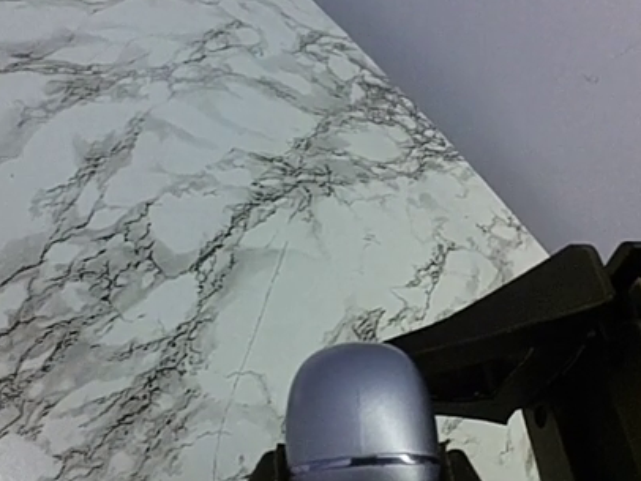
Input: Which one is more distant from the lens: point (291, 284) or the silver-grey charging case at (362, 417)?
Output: Point (291, 284) is deeper.
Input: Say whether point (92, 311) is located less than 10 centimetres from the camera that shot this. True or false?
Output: false
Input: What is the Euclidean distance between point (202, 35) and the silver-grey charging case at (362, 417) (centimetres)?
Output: It's about 46.1 centimetres.
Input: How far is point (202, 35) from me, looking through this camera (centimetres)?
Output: Roughly 47.0 centimetres from the viewpoint.
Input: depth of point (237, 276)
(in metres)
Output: Roughly 0.335 metres from the viewpoint.
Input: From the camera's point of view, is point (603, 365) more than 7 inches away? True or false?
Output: false
